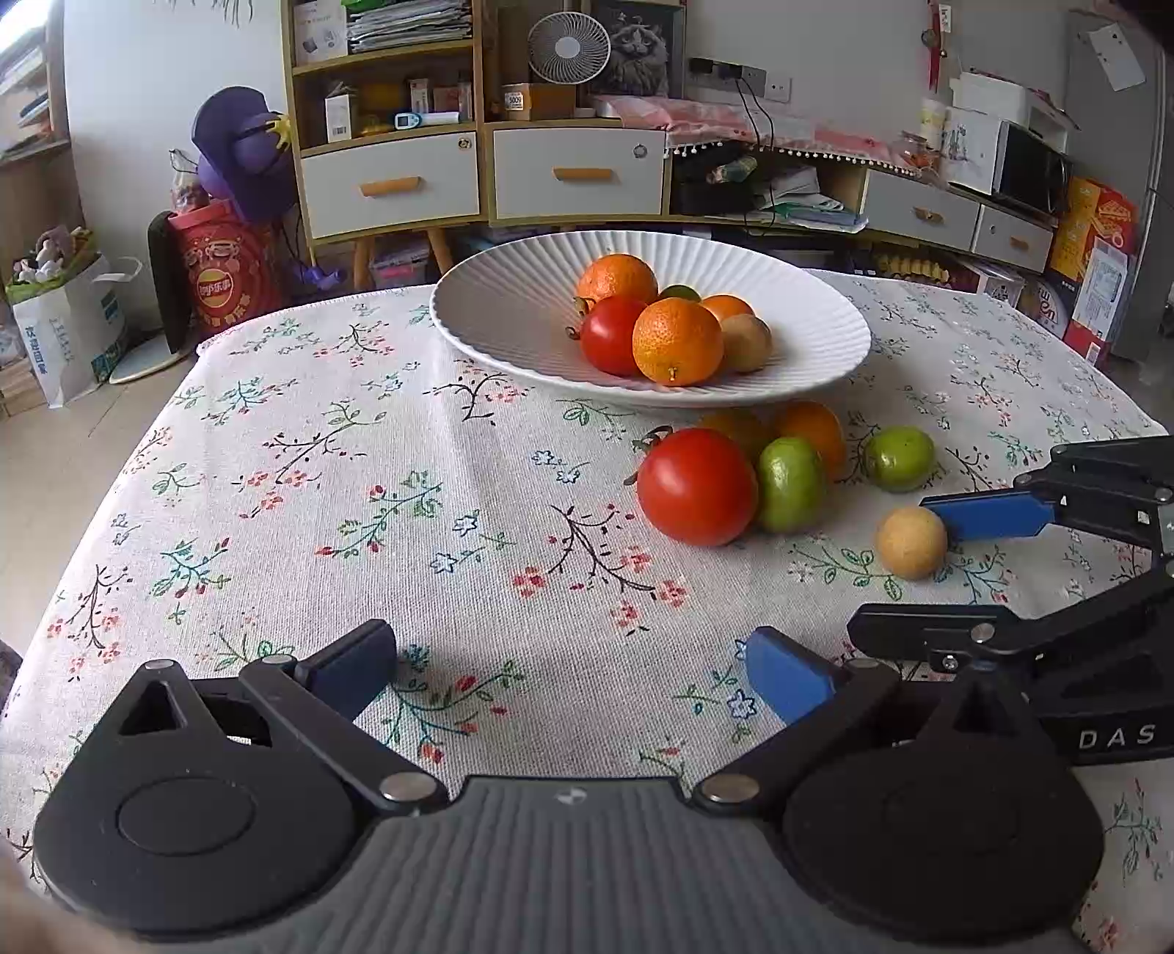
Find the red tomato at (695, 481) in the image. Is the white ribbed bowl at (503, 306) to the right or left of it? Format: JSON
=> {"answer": "left"}
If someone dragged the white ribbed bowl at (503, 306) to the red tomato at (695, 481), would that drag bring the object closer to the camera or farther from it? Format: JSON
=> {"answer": "closer"}
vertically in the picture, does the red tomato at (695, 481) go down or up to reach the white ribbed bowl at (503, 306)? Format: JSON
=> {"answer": "up"}
